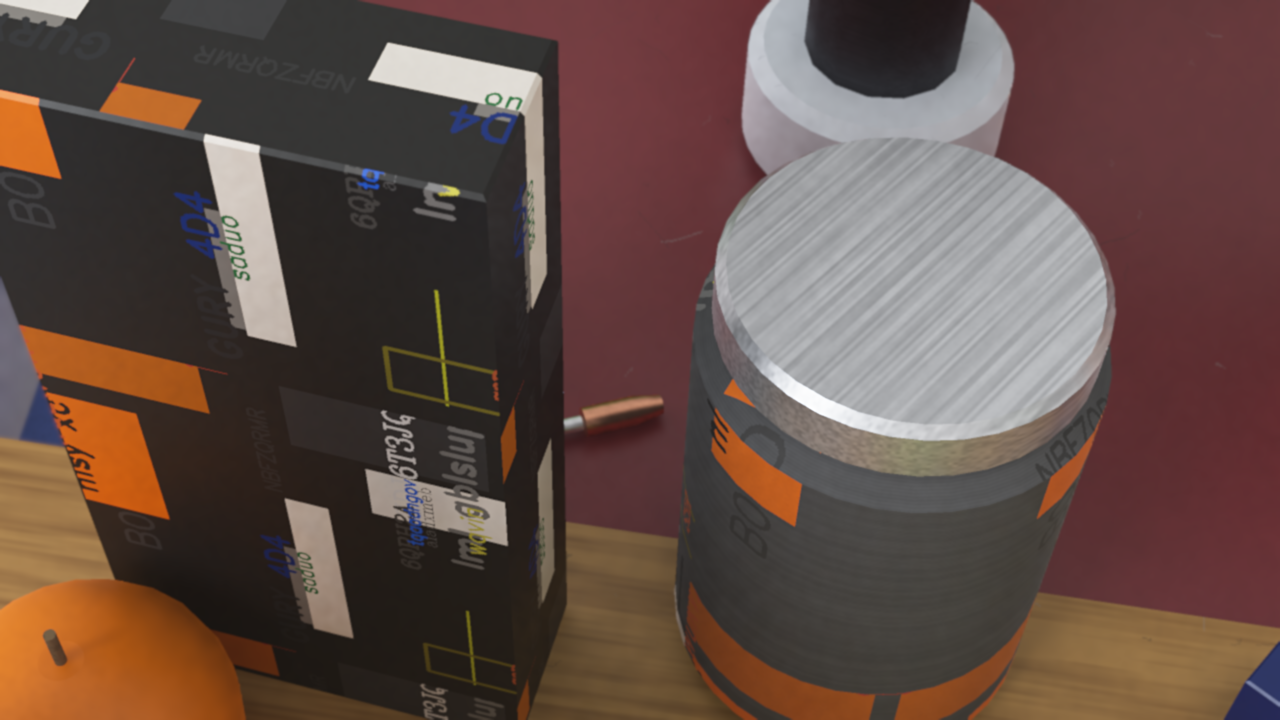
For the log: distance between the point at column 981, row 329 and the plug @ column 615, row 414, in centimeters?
15
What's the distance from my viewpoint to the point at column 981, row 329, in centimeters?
34
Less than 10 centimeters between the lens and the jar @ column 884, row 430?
Nope.
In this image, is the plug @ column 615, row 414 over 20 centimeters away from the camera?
Yep.
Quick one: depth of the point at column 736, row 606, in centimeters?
39
